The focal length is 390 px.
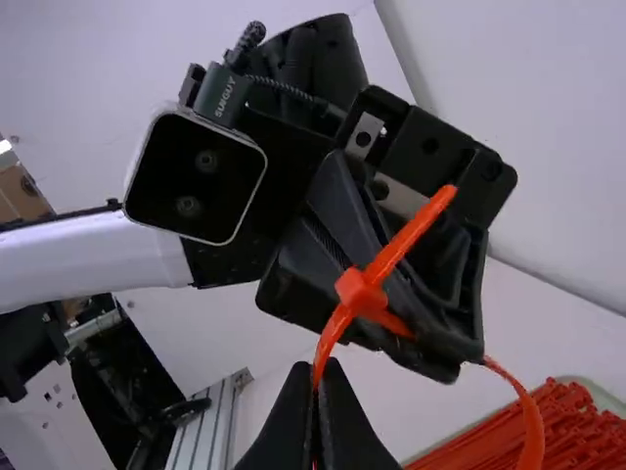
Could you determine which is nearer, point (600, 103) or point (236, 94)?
point (236, 94)

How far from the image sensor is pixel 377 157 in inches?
6.04

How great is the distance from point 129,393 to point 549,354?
76.75 inches

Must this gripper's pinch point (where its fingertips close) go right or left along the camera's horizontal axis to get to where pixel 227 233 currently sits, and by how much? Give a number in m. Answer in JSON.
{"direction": "left", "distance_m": 0.034}

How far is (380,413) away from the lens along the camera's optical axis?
612mm

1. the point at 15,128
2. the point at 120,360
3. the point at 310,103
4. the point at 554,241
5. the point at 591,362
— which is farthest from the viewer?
the point at 120,360

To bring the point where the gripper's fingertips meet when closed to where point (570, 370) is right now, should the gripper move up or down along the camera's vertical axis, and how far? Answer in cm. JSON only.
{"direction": "down", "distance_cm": 14.5}

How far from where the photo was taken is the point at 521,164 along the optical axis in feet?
2.140

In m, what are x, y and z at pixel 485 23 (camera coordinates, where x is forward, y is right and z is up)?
(0.576, 0.260, 0.327)

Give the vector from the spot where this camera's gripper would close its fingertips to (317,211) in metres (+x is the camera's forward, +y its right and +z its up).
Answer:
(0.039, 0.000, 0.044)

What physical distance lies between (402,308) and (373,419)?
1.943 feet

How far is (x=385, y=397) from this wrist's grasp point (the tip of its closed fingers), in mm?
602

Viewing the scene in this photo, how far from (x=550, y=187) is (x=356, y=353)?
469 mm

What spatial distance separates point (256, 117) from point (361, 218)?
0.214 feet

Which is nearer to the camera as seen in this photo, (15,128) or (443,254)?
(443,254)

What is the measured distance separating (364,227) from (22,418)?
14.21 inches

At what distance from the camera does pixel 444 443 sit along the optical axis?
1.663 ft

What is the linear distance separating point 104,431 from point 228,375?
152.8cm

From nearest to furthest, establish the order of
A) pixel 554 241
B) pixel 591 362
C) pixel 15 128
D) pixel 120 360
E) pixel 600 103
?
1. pixel 600 103
2. pixel 591 362
3. pixel 554 241
4. pixel 15 128
5. pixel 120 360

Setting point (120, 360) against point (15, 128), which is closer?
point (15, 128)

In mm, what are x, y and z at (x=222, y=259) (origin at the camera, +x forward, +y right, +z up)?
(237, -57, -13)

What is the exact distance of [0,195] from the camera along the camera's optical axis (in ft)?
8.371

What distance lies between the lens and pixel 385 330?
0.284 ft

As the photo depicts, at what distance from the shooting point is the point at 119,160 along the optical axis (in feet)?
2.501

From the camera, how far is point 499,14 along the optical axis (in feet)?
1.777

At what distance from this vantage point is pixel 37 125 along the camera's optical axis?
2.394ft

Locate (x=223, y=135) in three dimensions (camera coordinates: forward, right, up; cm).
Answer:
(13.4, -3.2, 3.6)
